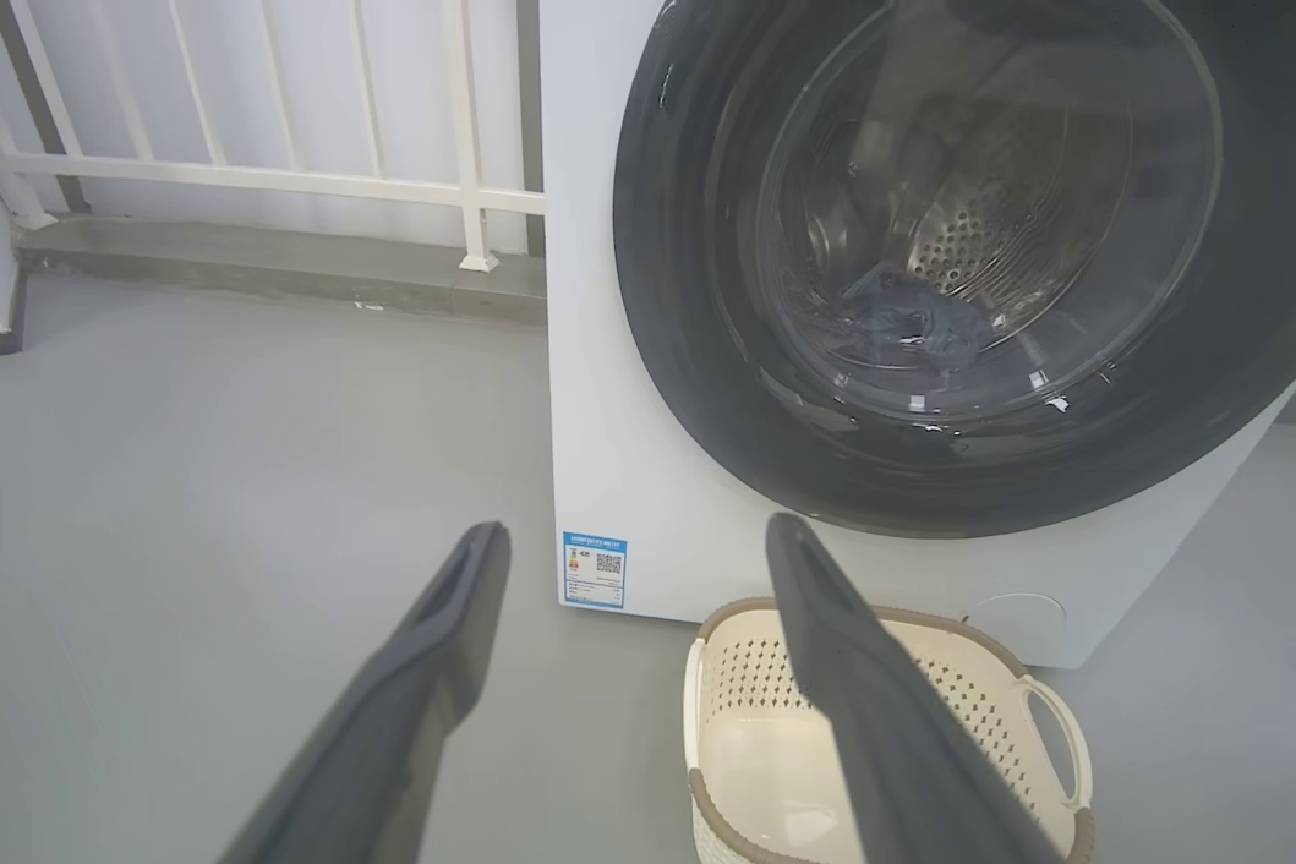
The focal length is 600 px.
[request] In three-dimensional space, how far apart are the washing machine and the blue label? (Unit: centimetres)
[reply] 24.3
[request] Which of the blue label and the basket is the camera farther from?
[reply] blue label
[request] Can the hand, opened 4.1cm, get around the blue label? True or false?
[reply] False.
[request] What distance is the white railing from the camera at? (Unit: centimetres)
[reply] 124.7
